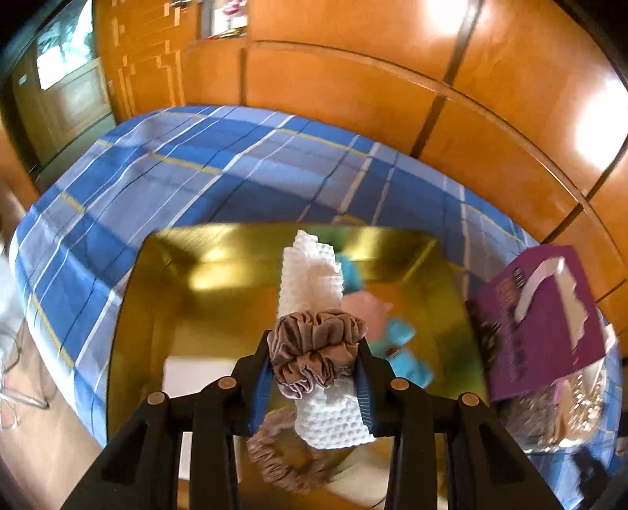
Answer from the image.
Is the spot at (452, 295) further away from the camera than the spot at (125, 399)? Yes.
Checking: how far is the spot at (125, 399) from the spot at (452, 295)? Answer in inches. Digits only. 11.2
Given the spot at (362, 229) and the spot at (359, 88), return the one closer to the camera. spot at (362, 229)
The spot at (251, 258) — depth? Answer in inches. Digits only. 9.0
